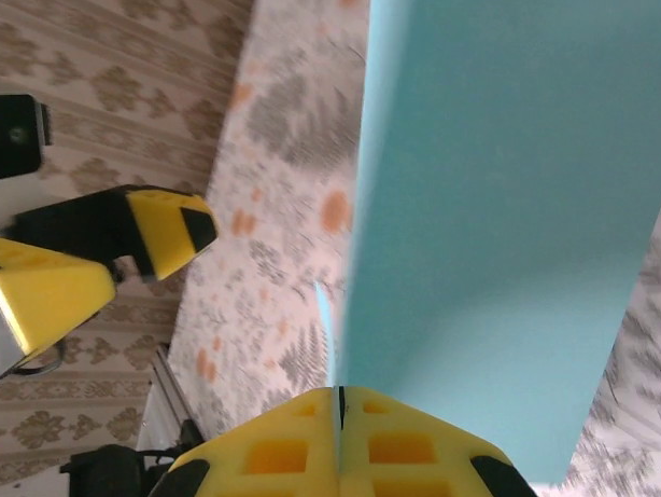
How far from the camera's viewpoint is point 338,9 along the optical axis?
450 millimetres

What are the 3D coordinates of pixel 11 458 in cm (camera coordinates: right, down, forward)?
(-51.9, 34.1, 68.0)

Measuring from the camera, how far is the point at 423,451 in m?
0.07

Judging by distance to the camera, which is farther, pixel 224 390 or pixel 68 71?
pixel 68 71

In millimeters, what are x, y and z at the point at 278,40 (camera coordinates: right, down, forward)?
(-70, -280, 564)

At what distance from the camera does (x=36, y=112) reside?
0.22 metres

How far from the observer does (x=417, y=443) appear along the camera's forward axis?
0.07 meters

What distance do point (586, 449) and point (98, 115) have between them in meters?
0.71

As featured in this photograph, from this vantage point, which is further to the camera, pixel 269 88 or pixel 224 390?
pixel 269 88

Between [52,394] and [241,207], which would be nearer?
[241,207]

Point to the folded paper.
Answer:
[503,206]

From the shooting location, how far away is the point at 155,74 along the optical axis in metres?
0.66

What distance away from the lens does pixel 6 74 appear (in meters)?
0.57

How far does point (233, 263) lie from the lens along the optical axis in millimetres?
561

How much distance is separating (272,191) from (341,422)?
44.5 cm

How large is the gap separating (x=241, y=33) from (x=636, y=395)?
0.75 m

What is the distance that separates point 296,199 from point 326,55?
0.524 feet

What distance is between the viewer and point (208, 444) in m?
0.07
